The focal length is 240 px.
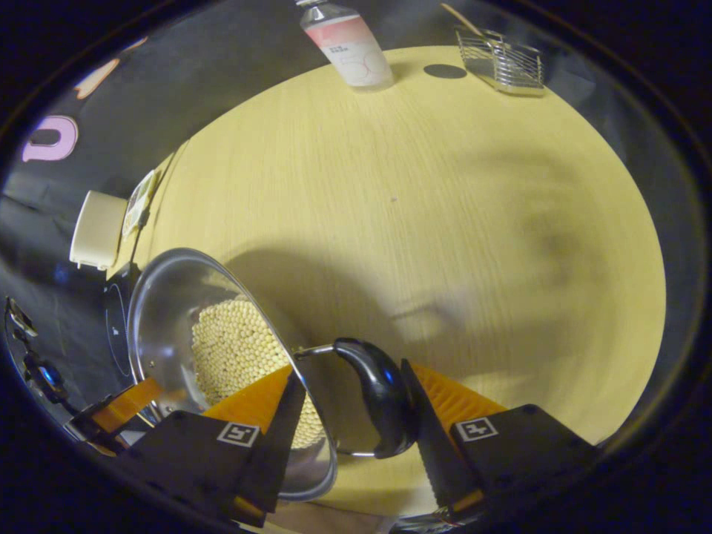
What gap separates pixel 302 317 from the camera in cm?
19.0

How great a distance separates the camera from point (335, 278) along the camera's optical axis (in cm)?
18.6

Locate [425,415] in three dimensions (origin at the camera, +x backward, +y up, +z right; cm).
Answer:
(-8.3, -7.4, 3.1)

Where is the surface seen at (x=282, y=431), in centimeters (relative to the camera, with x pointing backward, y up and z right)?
(-7.8, -8.2, -3.1)

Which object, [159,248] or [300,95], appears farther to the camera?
[159,248]

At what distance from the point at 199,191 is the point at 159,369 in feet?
0.956

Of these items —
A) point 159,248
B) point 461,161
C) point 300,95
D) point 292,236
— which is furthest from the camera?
point 159,248

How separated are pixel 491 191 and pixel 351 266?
0.129 m

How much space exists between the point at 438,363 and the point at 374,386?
0.069 meters

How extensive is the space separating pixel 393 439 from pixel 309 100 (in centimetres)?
39.3

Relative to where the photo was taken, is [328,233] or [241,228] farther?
[241,228]

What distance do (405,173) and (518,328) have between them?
6.31 inches

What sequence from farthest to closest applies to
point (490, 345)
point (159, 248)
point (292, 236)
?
point (159, 248) > point (292, 236) > point (490, 345)

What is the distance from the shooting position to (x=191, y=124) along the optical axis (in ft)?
1.032

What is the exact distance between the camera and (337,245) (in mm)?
191

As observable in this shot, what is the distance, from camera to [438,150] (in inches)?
6.85

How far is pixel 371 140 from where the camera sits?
0.652 ft

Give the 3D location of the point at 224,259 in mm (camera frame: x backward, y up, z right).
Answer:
(-238, 11, -147)

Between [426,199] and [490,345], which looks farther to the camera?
[426,199]

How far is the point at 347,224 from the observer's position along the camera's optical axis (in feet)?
0.627

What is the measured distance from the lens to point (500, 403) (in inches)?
4.84

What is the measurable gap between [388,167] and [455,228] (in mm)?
83

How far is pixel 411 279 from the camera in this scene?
0.165 m
